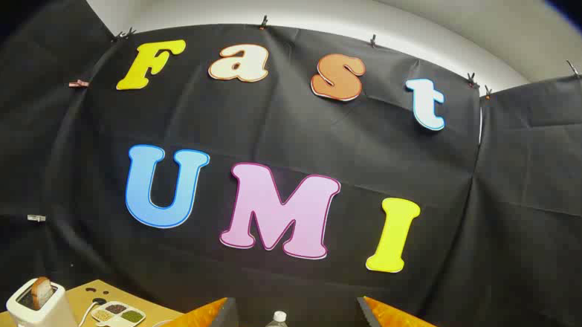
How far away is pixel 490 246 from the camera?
639mm

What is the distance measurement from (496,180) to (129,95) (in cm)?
153.5

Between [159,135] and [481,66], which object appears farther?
[481,66]

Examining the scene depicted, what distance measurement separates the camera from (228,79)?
2.804 ft

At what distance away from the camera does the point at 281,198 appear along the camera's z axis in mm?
761

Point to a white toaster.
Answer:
(41,317)

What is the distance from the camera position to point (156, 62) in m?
0.874

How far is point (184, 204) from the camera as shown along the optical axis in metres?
0.747

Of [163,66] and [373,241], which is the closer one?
[373,241]

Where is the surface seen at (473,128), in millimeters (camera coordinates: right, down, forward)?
(777, -221, 839)

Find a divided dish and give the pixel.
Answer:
(118, 315)

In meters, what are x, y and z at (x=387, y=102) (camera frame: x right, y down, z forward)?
(0.355, -0.279, 0.848)

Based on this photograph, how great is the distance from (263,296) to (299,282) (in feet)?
0.452

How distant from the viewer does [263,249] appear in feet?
2.373

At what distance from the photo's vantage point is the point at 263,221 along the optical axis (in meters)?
0.741

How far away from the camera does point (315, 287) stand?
0.699 metres

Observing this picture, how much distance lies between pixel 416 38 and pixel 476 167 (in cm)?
79.8

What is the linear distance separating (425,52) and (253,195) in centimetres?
110.0

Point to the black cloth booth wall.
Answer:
(525, 226)

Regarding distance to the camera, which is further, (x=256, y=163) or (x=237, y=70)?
(x=237, y=70)
